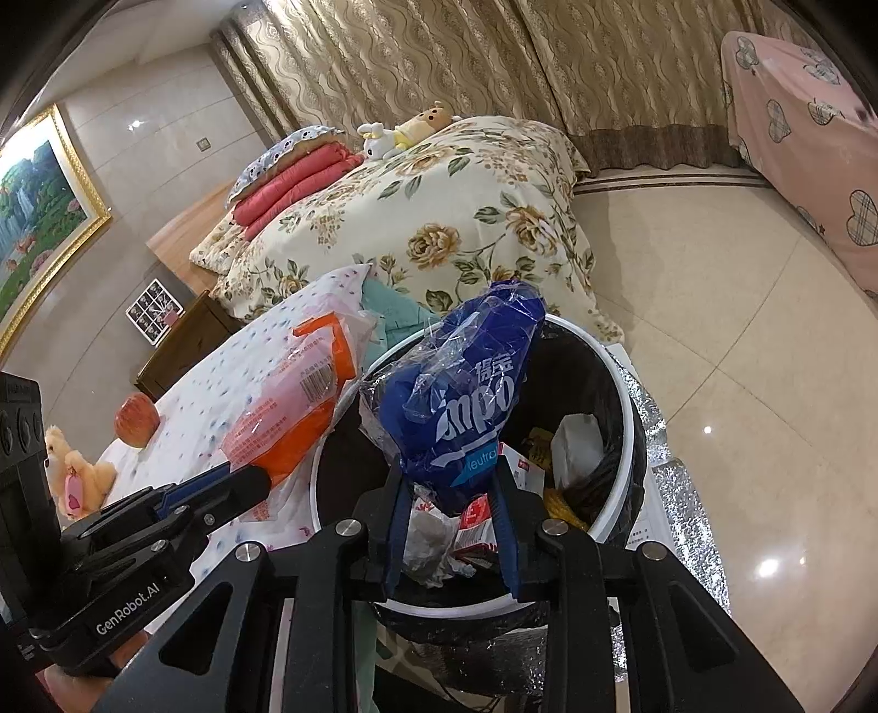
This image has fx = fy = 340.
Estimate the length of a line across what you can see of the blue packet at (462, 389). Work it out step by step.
True span ≈ 4.4 cm
Edges: (390, 365), (513, 406)
Span in pixels = √((513 − 390)² + (406 − 365)²) = 130 px
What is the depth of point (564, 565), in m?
0.063
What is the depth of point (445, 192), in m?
0.722
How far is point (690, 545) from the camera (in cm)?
26.3
